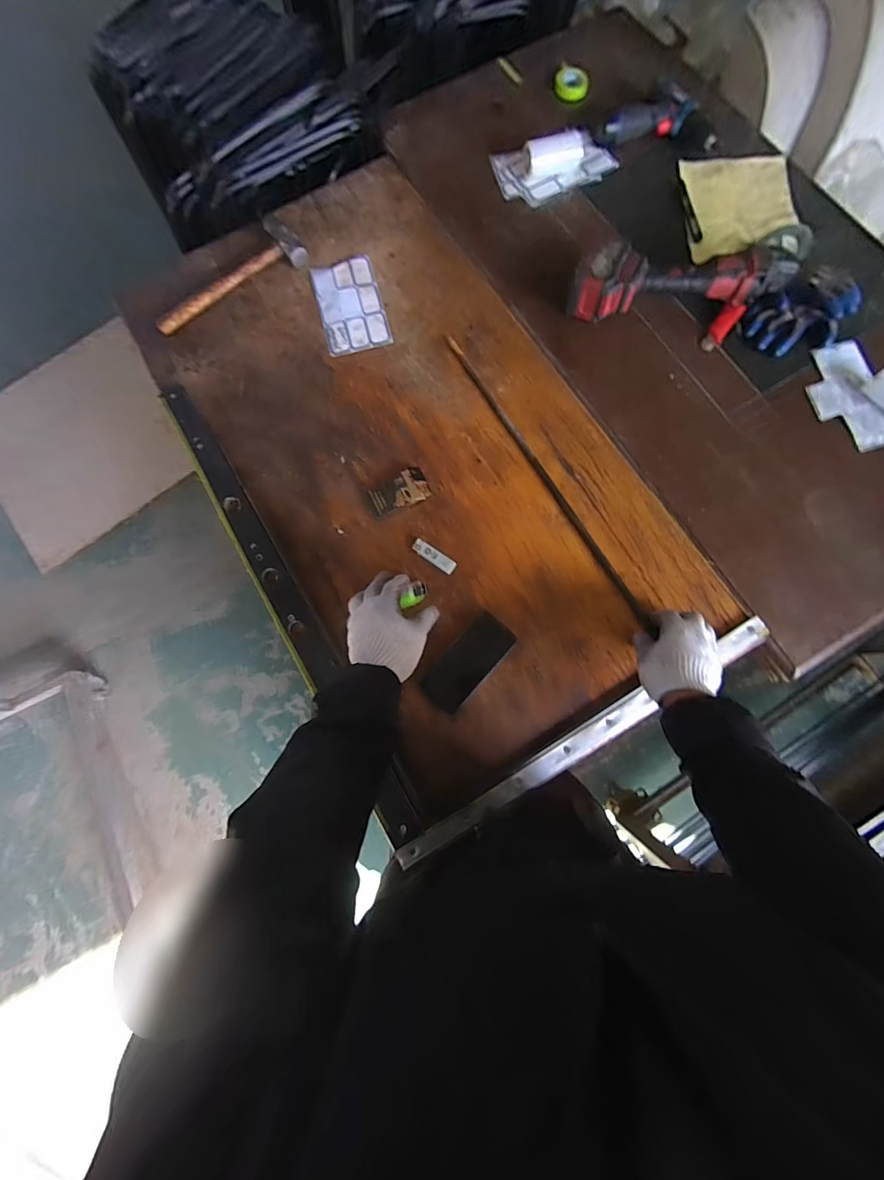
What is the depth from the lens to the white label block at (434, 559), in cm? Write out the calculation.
Opposite edges: (413, 542), (454, 571)
Actual size across the view ≈ 8.3 cm
Size in pixels = √((454 − 413)² + (571 − 542)²) = 50 px
Focal length ≈ 420 px
Depth = focal length × actual size ÷ size in pixels = 420 × 8.3 ÷ 50 = 69.7 cm
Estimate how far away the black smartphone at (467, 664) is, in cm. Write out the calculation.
Opposite edges: (502, 622), (430, 703)
Actual size across the view ≈ 16.8 cm
Size in pixels = √((502 − 430)² + (703 − 622)²) = 108 px
Depth = focal length × actual size ÷ size in pixels = 420 × 16.8 ÷ 108 = 65.3 cm
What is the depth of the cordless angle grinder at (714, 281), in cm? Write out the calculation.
Opposite edges: (570, 289), (799, 269)
Actual size across the view ≈ 40.7 cm
Size in pixels = √((799 − 570)² + (289 − 269)²) = 230 px
Depth = focal length × actual size ÷ size in pixels = 420 × 40.7 ÷ 230 = 74.3 cm
